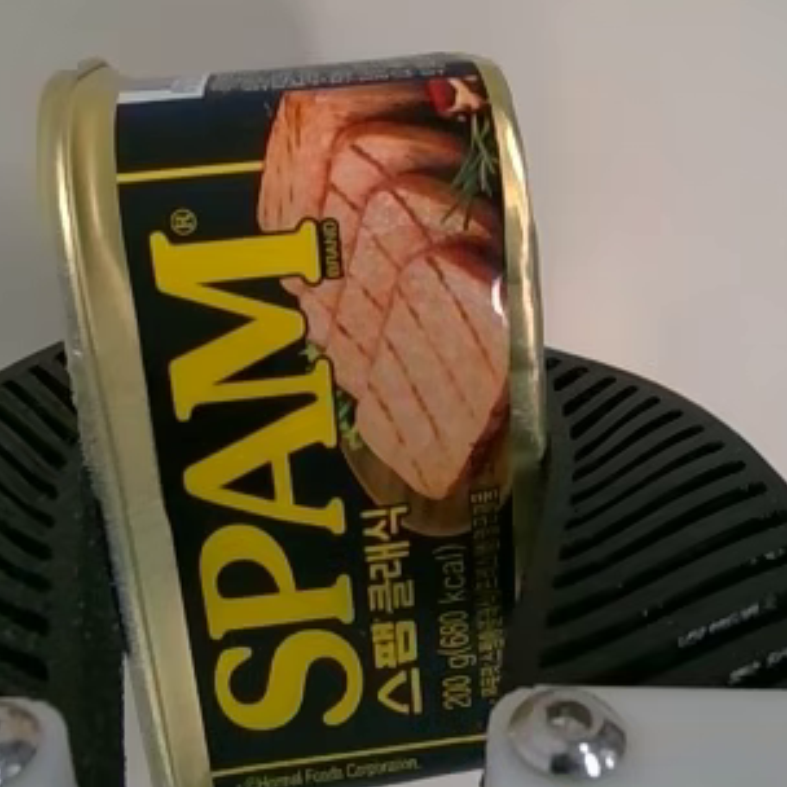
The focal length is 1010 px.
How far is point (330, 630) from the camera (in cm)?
11.1
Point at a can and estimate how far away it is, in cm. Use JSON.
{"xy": [296, 249], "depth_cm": 10.2}
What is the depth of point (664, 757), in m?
0.065
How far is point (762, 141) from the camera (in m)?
0.186
